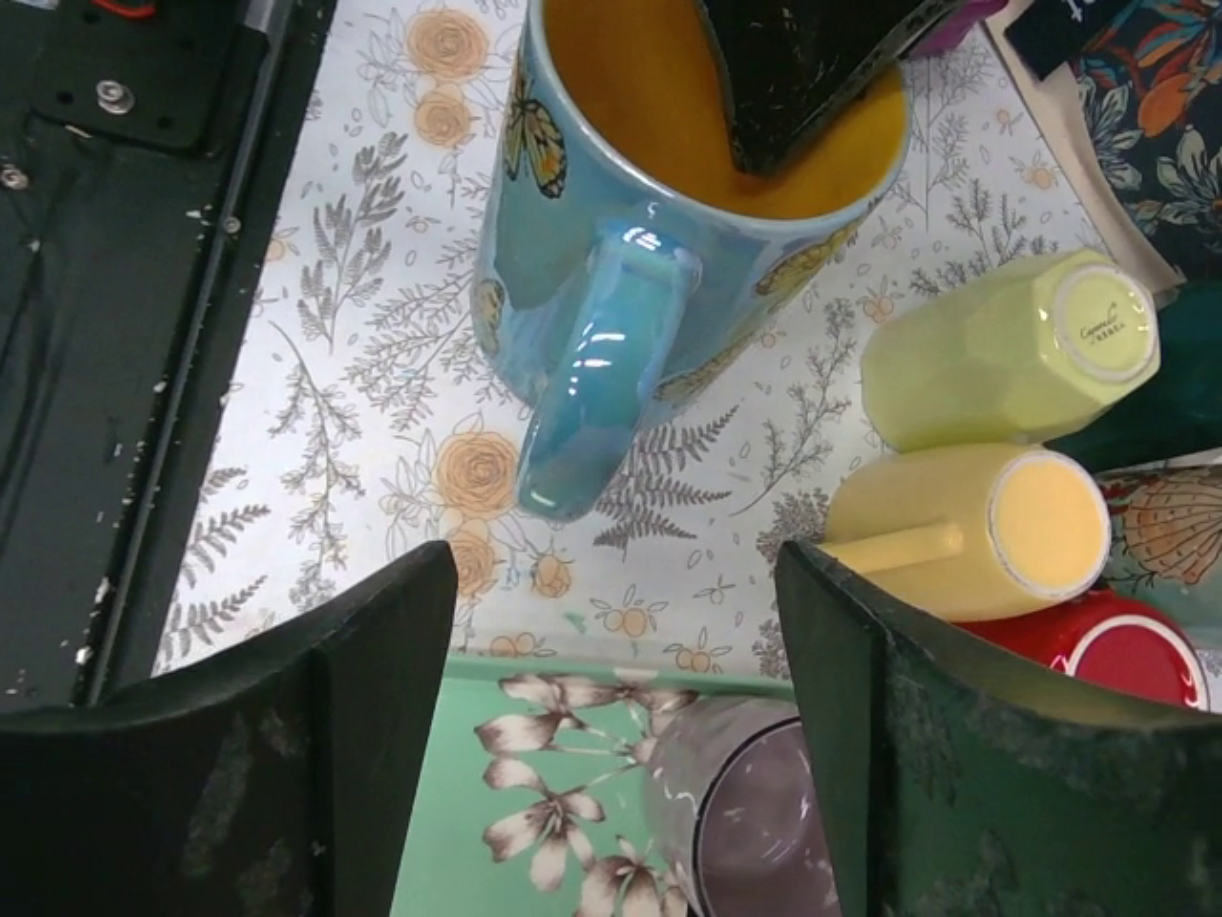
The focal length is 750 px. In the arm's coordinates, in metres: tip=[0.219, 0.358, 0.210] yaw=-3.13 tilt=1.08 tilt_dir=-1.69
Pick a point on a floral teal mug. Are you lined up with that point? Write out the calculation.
Floral teal mug: at (638, 258)
Spot straight below the gripper: (516, 590)
Offset right in the picture: about 0.002 m
Offset up in the picture: about 0.055 m
Picture right, in the arm's axes = (cos(yaw), sin(yaw)) = (cos(-3.13), sin(-3.13)) = (-1.000, -0.012)
Picture up, in the arm's axes = (-sin(yaw), cos(yaw)) = (0.012, -1.000)
Move = offset right * picture right + offset up * picture up = 0.002 * (-1.000, -0.012) + 0.055 * (0.012, -1.000) = (-0.001, -0.055) m
New position = tip + move = (0.219, 0.358) + (-0.001, -0.055) = (0.218, 0.303) m
Distance to move = sqrt((-0.001)^2 + (-0.055)^2) = 0.055 m
Lined up (within 0.02 m)? 0.055 >= 0.02, so no
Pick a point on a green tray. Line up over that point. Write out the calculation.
Green tray: at (527, 826)
Spot straight below the gripper: (516, 590)
Offset right in the picture: about 0.006 m
Offset up in the picture: about -0.100 m
Picture right, in the arm's axes = (cos(yaw), sin(yaw)) = (cos(-3.13), sin(-3.13)) = (-1.000, -0.012)
Picture up, in the arm's axes = (-sin(yaw), cos(yaw)) = (0.012, -1.000)
Move = offset right * picture right + offset up * picture up = 0.006 * (-1.000, -0.012) + (-0.100) * (0.012, -1.000) = (-0.007, 0.100) m
New position = tip + move = (0.219, 0.358) + (-0.007, 0.100) = (0.212, 0.458) m
Distance to move = sqrt((-0.007)^2 + 0.100^2) = 0.100 m
Lined up before the move (within 0.02 m)? 0.100 >= 0.02, so no
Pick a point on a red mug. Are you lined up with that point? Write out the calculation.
Red mug: at (1104, 639)
Spot straight below the gripper: (516, 590)
Offset right in the picture: about 0.227 m
Offset up in the picture: about -0.023 m
Picture right, in the arm's axes = (cos(yaw), sin(yaw)) = (cos(-3.13), sin(-3.13)) = (-1.000, -0.012)
Picture up, in the arm's axes = (-sin(yaw), cos(yaw)) = (0.012, -1.000)
Move = offset right * picture right + offset up * picture up = 0.227 * (-1.000, -0.012) + (-0.023) * (0.012, -1.000) = (-0.227, 0.020) m
New position = tip + move = (0.219, 0.358) + (-0.227, 0.020) = (-0.008, 0.378) m
Distance to move = sqrt((-0.227)^2 + 0.020^2) = 0.228 m
Lined up (within 0.02 m)? 0.228 >= 0.02, so no
